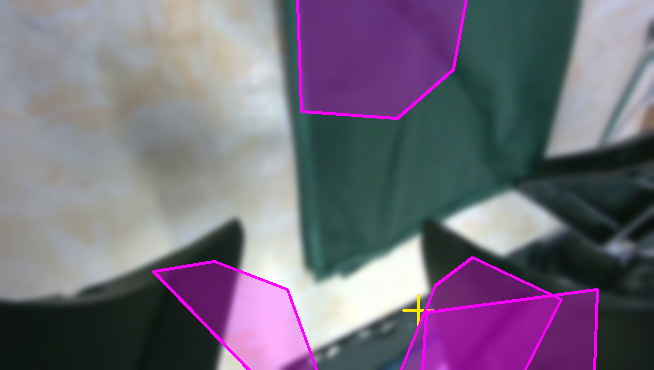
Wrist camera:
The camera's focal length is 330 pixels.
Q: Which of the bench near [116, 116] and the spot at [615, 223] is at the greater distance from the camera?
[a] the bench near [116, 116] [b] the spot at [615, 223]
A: b
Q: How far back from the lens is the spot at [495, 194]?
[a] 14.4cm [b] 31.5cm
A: b
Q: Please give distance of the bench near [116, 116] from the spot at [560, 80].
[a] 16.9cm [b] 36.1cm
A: b
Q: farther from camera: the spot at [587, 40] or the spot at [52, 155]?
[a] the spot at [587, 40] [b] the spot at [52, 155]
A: a
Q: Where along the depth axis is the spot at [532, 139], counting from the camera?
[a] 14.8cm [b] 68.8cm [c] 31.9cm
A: c
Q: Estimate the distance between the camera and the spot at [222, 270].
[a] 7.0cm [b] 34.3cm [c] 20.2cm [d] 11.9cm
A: d
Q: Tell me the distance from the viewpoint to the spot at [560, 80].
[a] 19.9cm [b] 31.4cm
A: b
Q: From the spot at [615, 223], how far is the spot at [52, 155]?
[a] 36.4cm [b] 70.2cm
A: a
